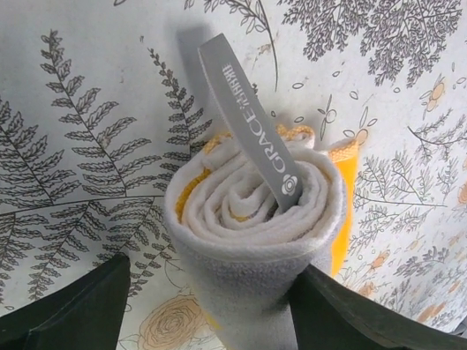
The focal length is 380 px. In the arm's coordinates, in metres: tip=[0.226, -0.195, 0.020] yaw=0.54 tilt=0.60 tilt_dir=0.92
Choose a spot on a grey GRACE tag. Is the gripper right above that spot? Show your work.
Grey GRACE tag: pixel (249, 122)
Spot straight below the gripper: (206, 265)
Gap right in the picture ≈ 0.015 m
Gap up in the picture ≈ 0.056 m
Picture right, in the arm's axes = (cos(yaw), sin(yaw)) = (cos(0.54), sin(0.54)) = (0.858, 0.514)
Picture up, in the arm's axes = (-sin(yaw), cos(yaw)) = (-0.514, 0.858)
Move = gap right * picture right + gap up * picture up = 0.015 * (0.858, 0.514) + 0.056 * (-0.514, 0.858) = (-0.016, 0.056) m
Goal = tip + move = (0.226, -0.195) + (-0.016, 0.056) = (0.210, -0.139) m
Distance to move = sqrt((-0.016)^2 + 0.056^2) = 0.058 m
Lined up (within 0.02 m)? 0.058 >= 0.02, so no
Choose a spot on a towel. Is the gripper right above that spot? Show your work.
Towel: pixel (246, 244)
Spot straight below the gripper: (206, 265)
Gap right in the picture ≈ 0.001 m
Gap up in the picture ≈ 0.029 m
Picture right, in the arm's axes = (cos(yaw), sin(yaw)) = (cos(0.54), sin(0.54)) = (0.858, 0.514)
Picture up, in the arm's axes = (-sin(yaw), cos(yaw)) = (-0.514, 0.858)
Move = gap right * picture right + gap up * picture up = 0.001 * (0.858, 0.514) + 0.029 * (-0.514, 0.858) = (-0.014, 0.025) m
Goal = tip + move = (0.226, -0.195) + (-0.014, 0.025) = (0.212, -0.170) m
Distance to move = sqrt((-0.014)^2 + 0.025^2) = 0.029 m
Lined up (within 0.02 m)? 0.029 >= 0.02, so no
